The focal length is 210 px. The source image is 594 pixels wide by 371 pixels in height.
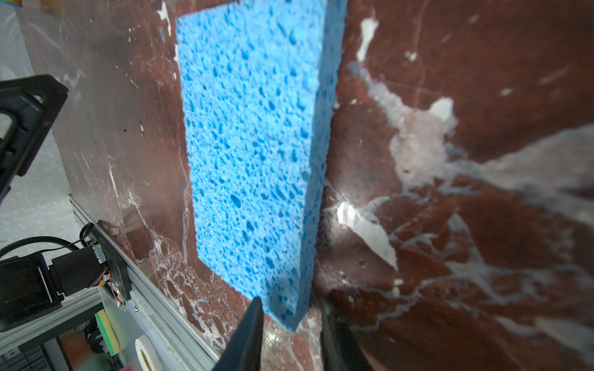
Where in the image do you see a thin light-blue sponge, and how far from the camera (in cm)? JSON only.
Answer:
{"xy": [251, 144], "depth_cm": 8.1}

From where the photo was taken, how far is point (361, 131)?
0.228 feet

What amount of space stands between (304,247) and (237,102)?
0.058m

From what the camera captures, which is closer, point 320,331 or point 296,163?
point 296,163

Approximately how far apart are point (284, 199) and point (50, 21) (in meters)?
0.409

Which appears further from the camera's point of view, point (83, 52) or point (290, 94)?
point (83, 52)

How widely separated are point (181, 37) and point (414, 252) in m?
0.122

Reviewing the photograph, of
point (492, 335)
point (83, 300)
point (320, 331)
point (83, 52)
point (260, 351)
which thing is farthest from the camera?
point (83, 300)

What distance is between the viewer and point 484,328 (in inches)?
2.40

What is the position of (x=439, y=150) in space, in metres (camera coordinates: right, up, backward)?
(0.042, 0.010, -0.058)

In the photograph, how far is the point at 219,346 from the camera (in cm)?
18.2

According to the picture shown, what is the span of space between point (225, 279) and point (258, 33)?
0.363 ft

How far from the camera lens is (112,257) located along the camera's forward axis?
1.093 feet

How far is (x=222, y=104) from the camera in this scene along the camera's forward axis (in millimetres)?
86

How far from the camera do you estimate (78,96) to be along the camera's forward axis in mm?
270

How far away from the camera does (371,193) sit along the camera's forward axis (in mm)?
72

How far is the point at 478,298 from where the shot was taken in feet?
0.197

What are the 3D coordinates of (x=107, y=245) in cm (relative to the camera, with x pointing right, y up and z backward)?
(-30.8, -9.2, -35.4)
